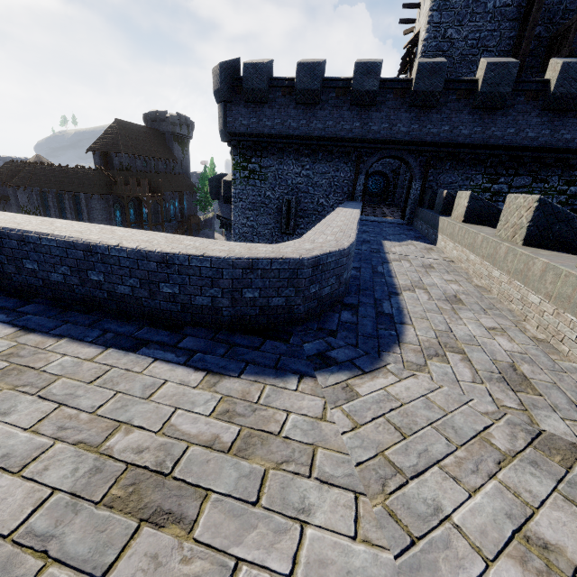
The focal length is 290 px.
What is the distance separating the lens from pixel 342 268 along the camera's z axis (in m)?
4.67

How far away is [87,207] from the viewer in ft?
138

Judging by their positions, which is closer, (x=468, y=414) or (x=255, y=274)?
(x=468, y=414)

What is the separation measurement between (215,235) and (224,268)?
78.4 meters

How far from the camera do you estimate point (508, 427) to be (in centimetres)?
263

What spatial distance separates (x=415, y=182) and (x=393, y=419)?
1670 cm

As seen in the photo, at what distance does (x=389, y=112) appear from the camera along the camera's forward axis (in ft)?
50.0

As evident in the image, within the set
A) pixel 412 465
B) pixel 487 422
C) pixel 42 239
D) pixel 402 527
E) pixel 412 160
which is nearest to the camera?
pixel 402 527

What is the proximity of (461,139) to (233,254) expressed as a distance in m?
16.5

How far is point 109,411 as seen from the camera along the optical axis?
246 centimetres

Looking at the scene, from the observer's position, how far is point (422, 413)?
2.70 meters

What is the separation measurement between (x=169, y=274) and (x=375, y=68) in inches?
640

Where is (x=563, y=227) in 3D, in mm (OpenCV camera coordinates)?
(5378, -1188, 5633)

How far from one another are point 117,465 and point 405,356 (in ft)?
10.3

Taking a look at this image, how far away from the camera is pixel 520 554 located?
5.62ft

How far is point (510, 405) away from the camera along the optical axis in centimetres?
293

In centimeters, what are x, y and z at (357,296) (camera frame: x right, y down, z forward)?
(130, 14, 546)

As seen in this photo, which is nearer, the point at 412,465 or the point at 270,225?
the point at 412,465

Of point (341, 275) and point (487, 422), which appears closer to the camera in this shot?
point (487, 422)

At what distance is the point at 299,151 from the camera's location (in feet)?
56.9

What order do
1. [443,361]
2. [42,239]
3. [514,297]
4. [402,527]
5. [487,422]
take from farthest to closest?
1. [514,297]
2. [42,239]
3. [443,361]
4. [487,422]
5. [402,527]

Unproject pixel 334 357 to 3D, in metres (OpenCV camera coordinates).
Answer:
(0.55, 0.84, 3.50)

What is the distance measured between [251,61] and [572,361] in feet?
61.1
